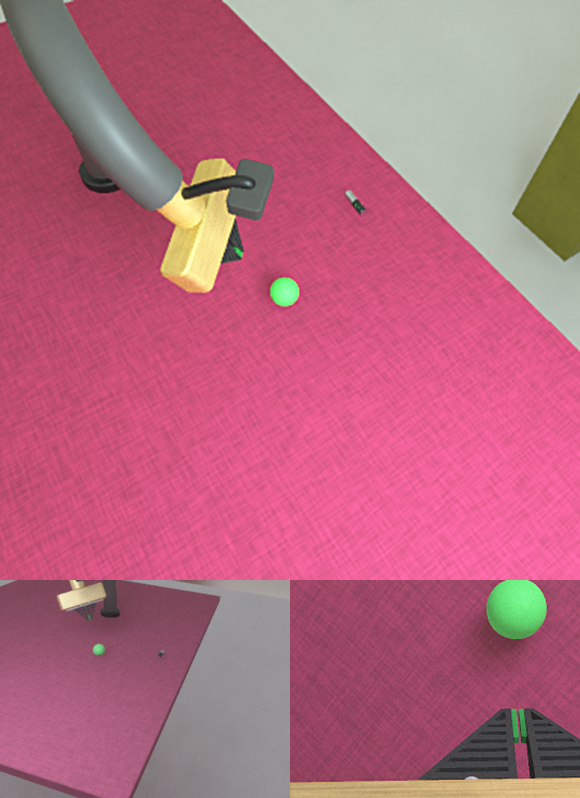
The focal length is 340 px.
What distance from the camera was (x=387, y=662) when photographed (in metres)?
0.30

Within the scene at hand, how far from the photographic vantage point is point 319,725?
0.34 meters

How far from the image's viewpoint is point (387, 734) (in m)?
0.31

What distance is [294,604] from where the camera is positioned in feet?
1.08

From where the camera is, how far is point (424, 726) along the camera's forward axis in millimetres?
295

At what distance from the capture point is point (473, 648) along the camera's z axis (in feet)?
0.89
